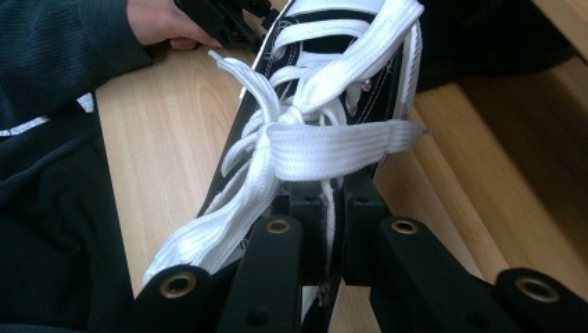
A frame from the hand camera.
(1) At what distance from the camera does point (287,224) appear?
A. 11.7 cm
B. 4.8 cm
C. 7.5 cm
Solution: C
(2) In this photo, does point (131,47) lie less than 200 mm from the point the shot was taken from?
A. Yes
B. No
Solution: B
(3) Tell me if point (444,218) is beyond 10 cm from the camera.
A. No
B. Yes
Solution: B
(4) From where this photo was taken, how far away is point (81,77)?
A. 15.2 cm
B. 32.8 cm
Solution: B
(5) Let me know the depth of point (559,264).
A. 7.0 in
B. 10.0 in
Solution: B
